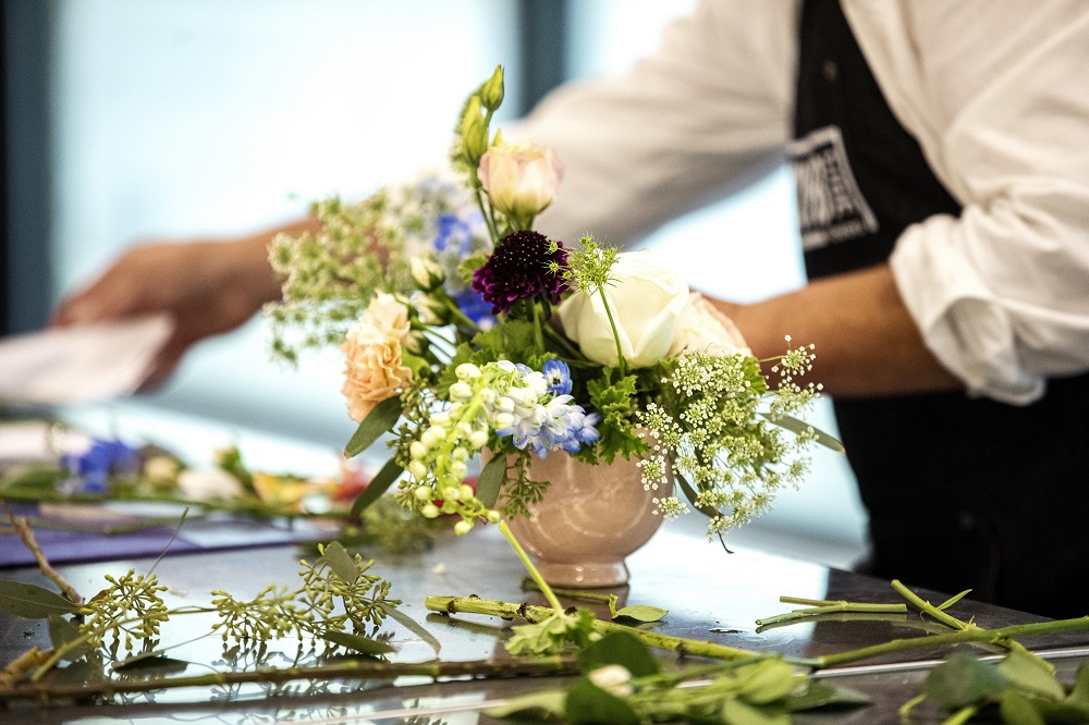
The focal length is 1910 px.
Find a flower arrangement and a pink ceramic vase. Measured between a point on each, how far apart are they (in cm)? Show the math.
Flower arrangement: at (528, 347), depth ≈ 112.2 cm
Pink ceramic vase: at (587, 520), depth ≈ 118.0 cm
Gap across the image ≈ 11.2 cm
Depth gap = 118.0 - 112.2 = 5.8 cm
Straight-line distance = sqrt(gap across the image^2 + depth gap^2) = sqrt(11.2^2 + 5.8^2) = 12.6 cm
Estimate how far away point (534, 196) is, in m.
1.138
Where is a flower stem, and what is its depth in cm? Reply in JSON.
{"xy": [600, 626], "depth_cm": 107.9}
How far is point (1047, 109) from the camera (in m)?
1.390
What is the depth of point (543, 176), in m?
1.137
